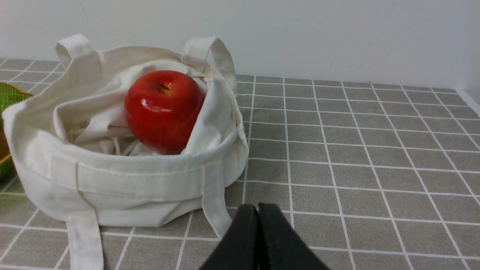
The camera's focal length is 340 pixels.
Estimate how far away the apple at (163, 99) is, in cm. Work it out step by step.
Physical size: about 7.9 cm
Edges: (146, 146), (175, 71)
Size in pixels = sqrt((175 - 146)^2 + (146 - 71)^2) = 80 px
Distance = focal length * physical size / size in pixels = 340 * 7.9 / 80 = 33.6 cm
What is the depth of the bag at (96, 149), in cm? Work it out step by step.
Physical size: about 19.9 cm
Edges: (16, 170), (240, 112)
Size in pixels = sqrt((240 - 16)^2 + (170 - 112)^2) = 231 px
Distance = focal length * physical size / size in pixels = 340 * 19.9 / 231 = 29.3 cm
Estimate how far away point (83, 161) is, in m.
0.259
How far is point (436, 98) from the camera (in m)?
0.551
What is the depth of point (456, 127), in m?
0.484
